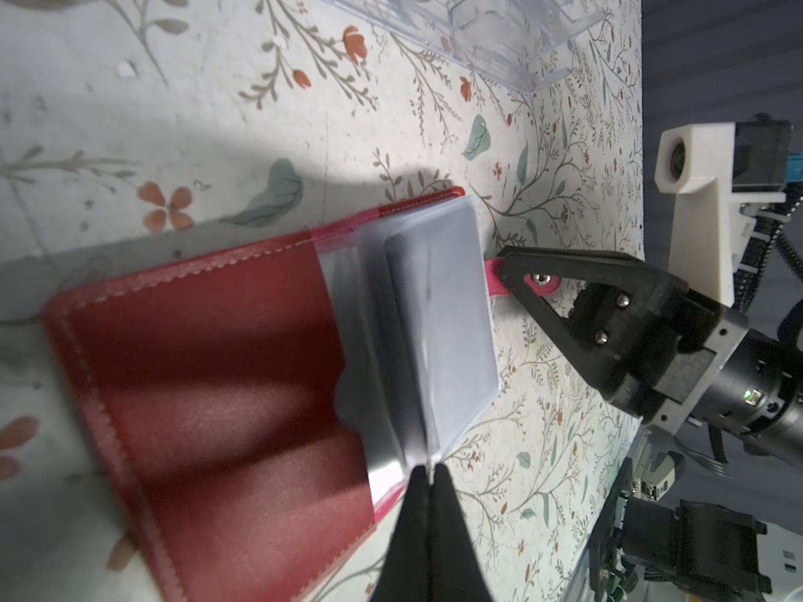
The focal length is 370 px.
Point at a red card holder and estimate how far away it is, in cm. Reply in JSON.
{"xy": [200, 355], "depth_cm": 8.8}
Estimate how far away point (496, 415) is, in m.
0.23
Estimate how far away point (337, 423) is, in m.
0.12
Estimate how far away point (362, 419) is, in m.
0.12
